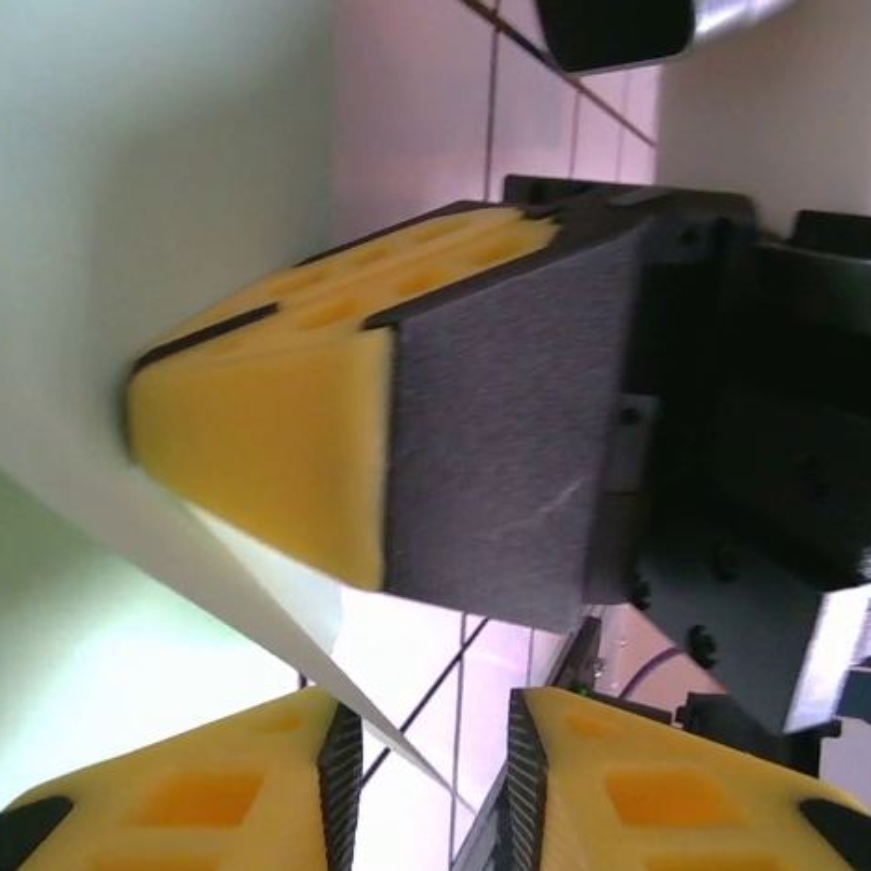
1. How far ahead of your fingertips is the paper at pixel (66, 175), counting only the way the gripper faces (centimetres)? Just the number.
2.6
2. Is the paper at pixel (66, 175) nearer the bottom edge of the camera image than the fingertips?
no
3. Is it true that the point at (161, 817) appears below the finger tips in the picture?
yes
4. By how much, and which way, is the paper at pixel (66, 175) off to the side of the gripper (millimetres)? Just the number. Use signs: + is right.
-45
